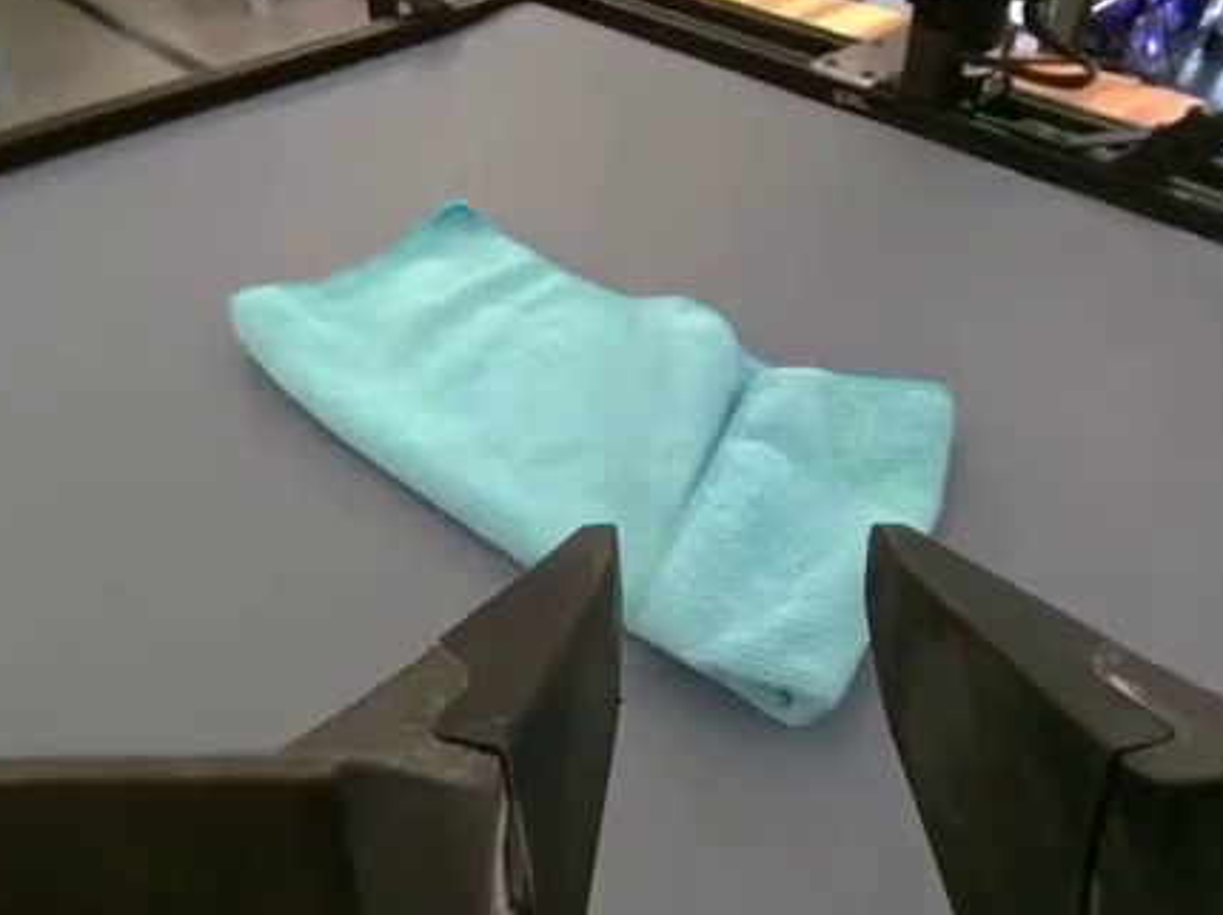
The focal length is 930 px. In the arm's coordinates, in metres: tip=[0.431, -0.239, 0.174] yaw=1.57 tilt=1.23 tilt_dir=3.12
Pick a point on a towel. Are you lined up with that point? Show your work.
Towel: pixel (565, 403)
Where the gripper would land if it went straight down: below the picture
Error right in the picture ≈ -0.040 m
Error up in the picture ≈ 0.227 m
Picture right, in the arm's axes = (cos(yaw), sin(yaw)) = (cos(1.57), sin(1.57)) = (0.001, 1.000)
Picture up, in the arm's axes = (-sin(yaw), cos(yaw)) = (-1.000, 0.001)
Move = error right × picture right + error up × picture up = -0.040 × (0.001, 1.000) + 0.227 × (-1.000, 0.001) = (-0.227, -0.040) m
Target = tip + move = (0.431, -0.239) + (-0.227, -0.040) = (0.204, -0.279) m
Distance to move = √((-0.227)² + (-0.040)²) = 0.230 m
Lined up (within 0.02 m)? 0.230 ≥ 0.02, so no
